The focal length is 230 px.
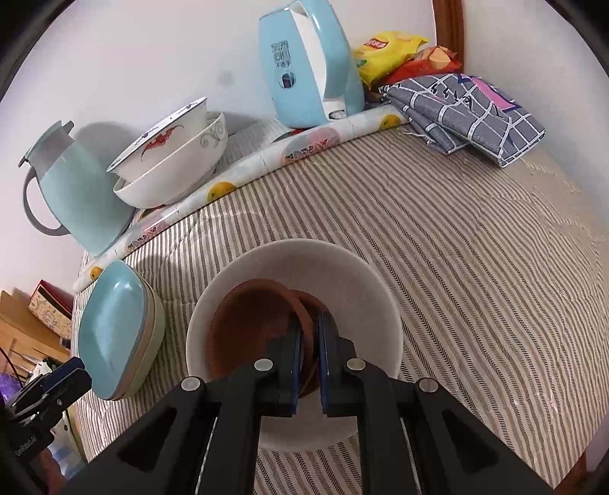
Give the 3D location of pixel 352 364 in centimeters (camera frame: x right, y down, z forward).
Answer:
(1.6, 3.9, 7.9)

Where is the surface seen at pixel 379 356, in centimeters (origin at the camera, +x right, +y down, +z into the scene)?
(3.6, 5.0, 10.9)

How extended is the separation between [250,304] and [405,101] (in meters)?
0.305

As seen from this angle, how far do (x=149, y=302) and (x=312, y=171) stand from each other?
227 millimetres

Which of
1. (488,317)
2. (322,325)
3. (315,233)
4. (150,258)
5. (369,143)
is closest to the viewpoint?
(322,325)

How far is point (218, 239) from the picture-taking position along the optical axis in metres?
0.242

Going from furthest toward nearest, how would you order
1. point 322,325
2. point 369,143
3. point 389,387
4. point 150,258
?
point 369,143 → point 150,258 → point 322,325 → point 389,387

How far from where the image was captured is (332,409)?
66mm

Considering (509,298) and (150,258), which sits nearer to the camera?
(509,298)

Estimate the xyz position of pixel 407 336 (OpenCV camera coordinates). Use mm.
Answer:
(72, 57, 155)

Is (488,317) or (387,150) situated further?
(387,150)

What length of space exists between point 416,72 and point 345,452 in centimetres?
50.4

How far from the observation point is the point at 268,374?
0.244 feet

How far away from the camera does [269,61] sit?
9.55 inches

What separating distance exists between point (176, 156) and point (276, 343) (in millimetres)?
233

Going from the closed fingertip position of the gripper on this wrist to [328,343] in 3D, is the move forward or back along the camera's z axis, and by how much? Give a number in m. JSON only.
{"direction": "back", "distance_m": 0.037}

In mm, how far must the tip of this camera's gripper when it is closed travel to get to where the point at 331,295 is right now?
25

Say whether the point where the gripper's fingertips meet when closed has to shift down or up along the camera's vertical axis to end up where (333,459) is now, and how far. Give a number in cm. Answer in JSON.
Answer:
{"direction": "down", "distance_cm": 10.4}

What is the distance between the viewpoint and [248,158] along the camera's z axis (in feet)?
0.874

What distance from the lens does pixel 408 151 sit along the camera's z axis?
259mm

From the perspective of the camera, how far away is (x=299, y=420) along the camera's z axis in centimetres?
10.0

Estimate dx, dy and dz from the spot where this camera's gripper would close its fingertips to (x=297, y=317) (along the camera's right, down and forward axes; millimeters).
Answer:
(-7, -8, -19)

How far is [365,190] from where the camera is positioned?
23.6 cm

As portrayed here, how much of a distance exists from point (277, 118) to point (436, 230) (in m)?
0.345

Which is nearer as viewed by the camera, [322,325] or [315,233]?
[322,325]

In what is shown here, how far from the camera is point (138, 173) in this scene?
0.715 feet

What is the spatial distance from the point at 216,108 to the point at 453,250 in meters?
0.426
